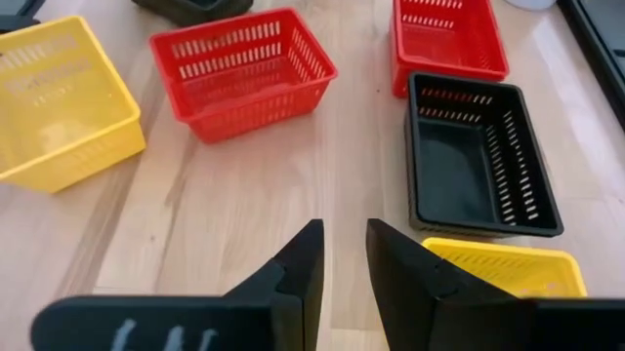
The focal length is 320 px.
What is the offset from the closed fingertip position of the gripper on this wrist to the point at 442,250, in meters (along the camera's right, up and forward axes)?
(0.080, -0.032, 0.110)

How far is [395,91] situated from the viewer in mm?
354

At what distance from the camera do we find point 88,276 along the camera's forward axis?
243mm

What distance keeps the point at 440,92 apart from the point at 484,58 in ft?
0.29

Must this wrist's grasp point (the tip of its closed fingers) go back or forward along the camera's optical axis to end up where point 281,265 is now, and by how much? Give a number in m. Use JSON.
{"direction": "back", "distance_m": 0.040}

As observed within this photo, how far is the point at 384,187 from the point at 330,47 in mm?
200

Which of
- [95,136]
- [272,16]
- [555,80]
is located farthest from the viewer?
[555,80]

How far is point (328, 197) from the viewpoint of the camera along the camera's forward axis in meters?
0.29

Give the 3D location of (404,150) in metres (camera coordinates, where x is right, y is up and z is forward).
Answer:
(0.095, 0.028, 0.328)

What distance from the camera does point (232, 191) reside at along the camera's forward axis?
0.29 metres

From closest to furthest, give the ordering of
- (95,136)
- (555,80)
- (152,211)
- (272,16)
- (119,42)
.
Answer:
(95,136), (152,211), (272,16), (119,42), (555,80)

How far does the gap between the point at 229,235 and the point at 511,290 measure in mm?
241

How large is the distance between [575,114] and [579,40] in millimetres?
148

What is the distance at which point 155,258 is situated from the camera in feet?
0.83

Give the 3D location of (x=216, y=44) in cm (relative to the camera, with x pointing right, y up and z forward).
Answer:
(-10.1, 14.0, 32.9)

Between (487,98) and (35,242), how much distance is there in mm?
426

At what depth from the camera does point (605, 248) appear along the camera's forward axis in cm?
29.3

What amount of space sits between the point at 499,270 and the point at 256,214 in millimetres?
200

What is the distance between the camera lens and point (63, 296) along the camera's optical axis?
235 millimetres

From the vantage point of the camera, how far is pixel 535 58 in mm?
420

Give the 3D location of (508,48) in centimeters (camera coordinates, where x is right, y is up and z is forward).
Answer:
(26.5, 17.6, 42.5)

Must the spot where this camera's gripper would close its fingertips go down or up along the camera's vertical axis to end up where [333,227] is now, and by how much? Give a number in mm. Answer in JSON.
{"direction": "down", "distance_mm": 25}

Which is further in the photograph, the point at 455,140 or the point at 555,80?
the point at 555,80

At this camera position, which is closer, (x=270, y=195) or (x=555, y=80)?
(x=270, y=195)

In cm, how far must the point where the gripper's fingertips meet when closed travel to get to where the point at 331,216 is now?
17.6

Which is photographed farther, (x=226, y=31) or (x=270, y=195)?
(x=226, y=31)

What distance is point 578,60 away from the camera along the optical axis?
1.395 feet
